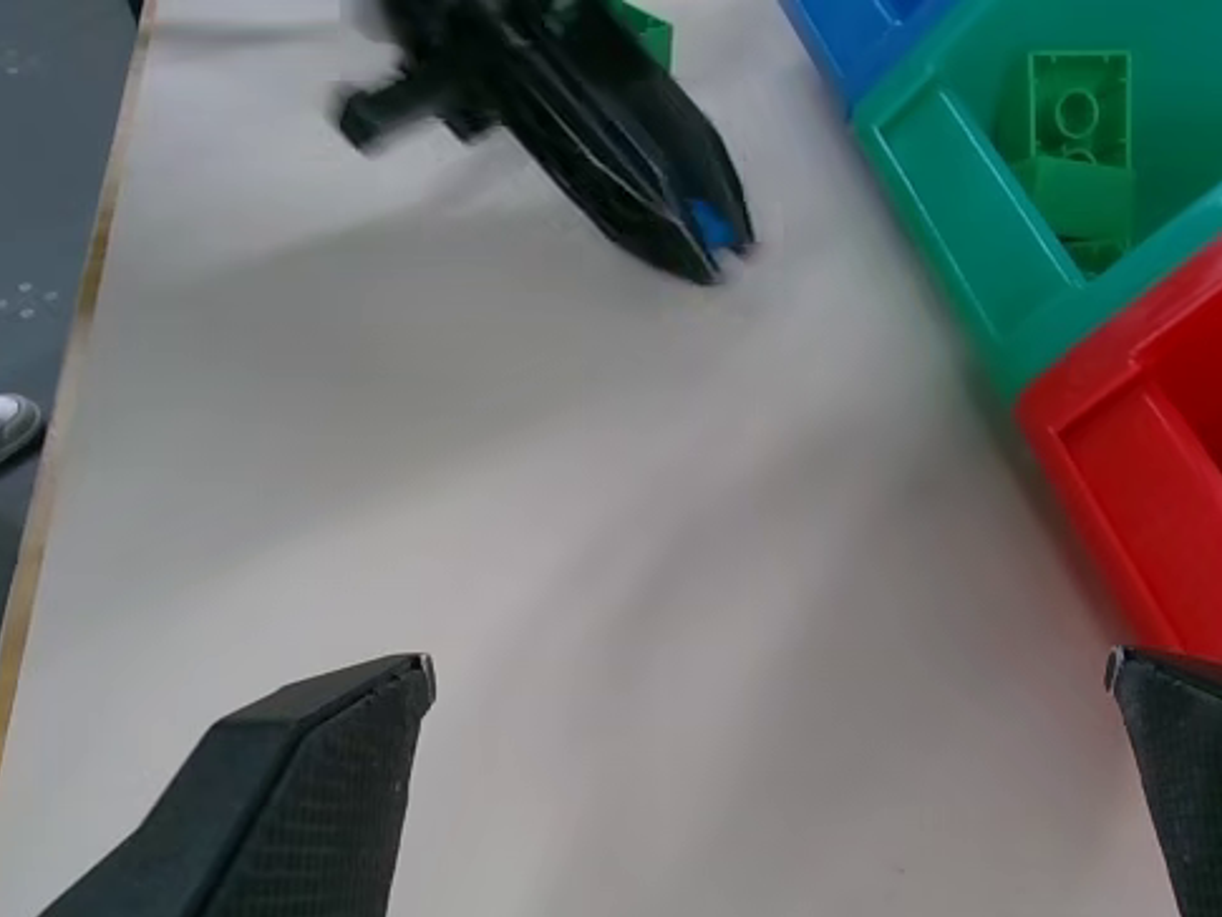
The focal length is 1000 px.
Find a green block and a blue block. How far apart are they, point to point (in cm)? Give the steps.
Green block: pixel (1087, 200), depth ≈ 26.3 cm
Blue block: pixel (857, 39), depth ≈ 29.6 cm
Difference across the image ≈ 8.3 cm
Depth difference = 29.6 − 26.3 = 3.3 cm
Straight-line distance = √(difference across the image² + depth difference²) = √(8.3² + 3.3²) = 8.9 cm
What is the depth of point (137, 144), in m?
0.287
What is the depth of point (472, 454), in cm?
23.7
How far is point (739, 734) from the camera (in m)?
0.201
